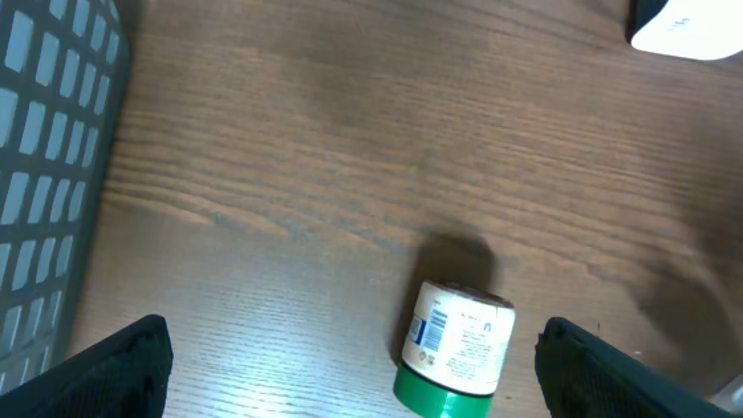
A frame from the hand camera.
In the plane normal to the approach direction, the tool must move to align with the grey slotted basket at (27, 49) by 15 centimetres to the left and 4 centimetres up.
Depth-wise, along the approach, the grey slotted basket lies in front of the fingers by 14 centimetres.
